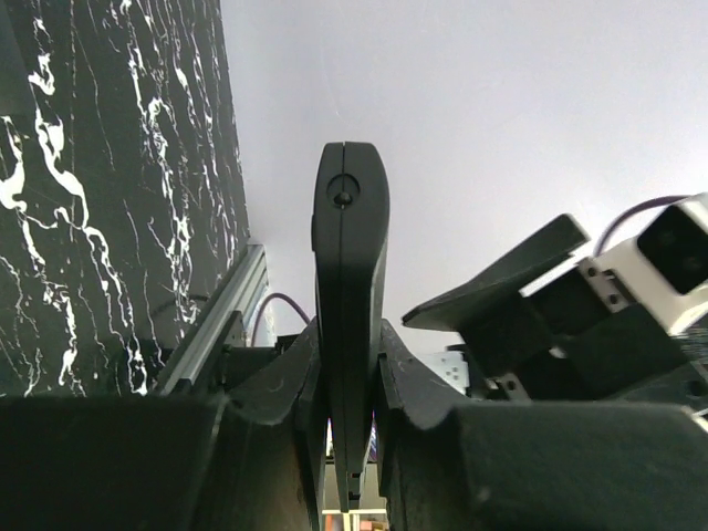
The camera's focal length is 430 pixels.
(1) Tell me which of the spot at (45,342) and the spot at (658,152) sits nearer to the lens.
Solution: spot at (45,342)
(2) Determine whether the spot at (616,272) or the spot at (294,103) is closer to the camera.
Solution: spot at (616,272)
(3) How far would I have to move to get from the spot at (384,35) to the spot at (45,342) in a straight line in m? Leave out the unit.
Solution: 0.595
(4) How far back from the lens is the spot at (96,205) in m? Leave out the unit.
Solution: 0.284
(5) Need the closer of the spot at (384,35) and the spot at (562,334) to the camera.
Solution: spot at (562,334)
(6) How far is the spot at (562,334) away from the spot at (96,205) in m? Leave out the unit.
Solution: 0.309
